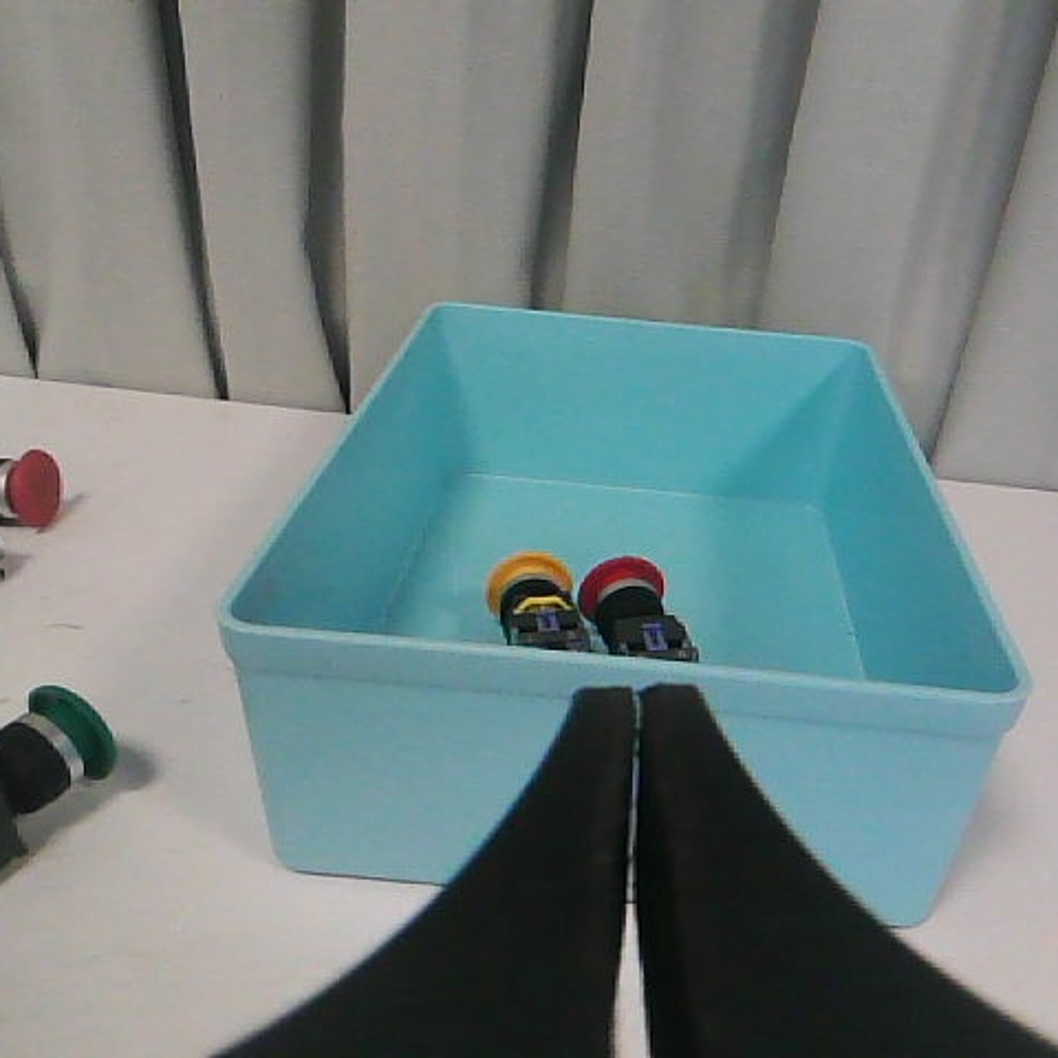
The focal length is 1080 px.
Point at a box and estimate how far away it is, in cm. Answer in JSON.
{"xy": [750, 461], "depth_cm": 62.0}
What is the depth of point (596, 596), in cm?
47.7
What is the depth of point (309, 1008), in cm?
6.0
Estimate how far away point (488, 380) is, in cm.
60.0
